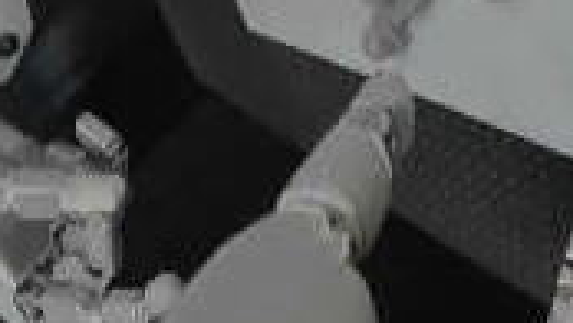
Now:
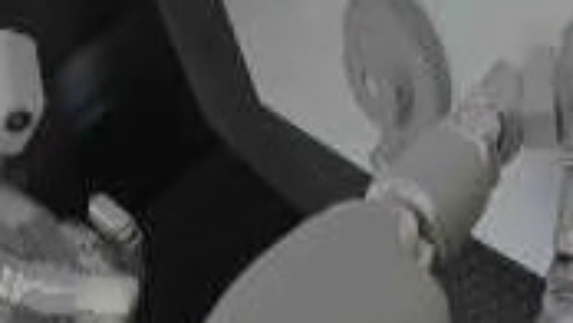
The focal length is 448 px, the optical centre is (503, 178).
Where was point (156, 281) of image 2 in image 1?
[145, 239]
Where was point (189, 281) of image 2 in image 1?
[178, 235]
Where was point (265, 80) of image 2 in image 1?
out of view
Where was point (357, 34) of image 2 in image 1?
out of view
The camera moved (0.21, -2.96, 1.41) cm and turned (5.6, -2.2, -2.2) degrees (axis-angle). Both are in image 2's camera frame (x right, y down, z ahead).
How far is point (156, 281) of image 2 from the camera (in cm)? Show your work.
In image 1: (145, 239)
Lens distortion: too large to triangulate
Depth by eye: about 90.3 cm
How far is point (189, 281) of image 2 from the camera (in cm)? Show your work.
In image 1: (178, 235)
Lens distortion: too large to triangulate
Depth by eye: about 88.9 cm
